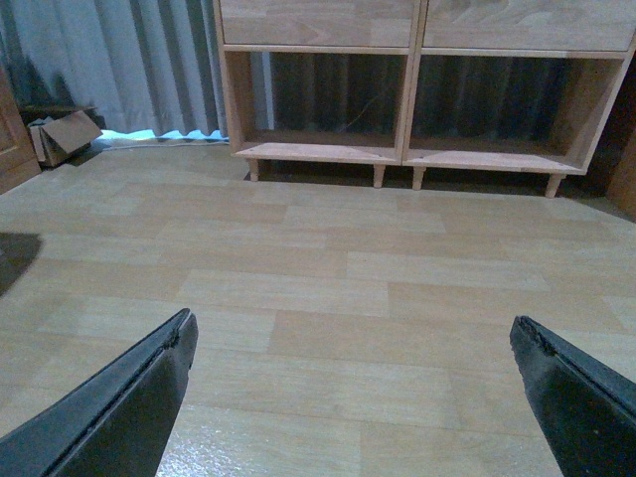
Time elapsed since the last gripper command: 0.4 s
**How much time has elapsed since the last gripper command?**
The elapsed time since the last gripper command is 0.4 s.

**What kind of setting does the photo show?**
An indoor room.

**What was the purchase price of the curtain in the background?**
Cannot be determined from the photo.

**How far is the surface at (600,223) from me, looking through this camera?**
Roughly 122.5cm from the viewpoint.

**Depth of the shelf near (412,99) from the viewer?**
I'd say 127.3cm.

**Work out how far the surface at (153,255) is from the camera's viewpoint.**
Approximately 103.6cm.

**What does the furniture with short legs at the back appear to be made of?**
It appears to be made of light-coloured wood.

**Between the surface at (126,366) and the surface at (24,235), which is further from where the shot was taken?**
The surface at (24,235).

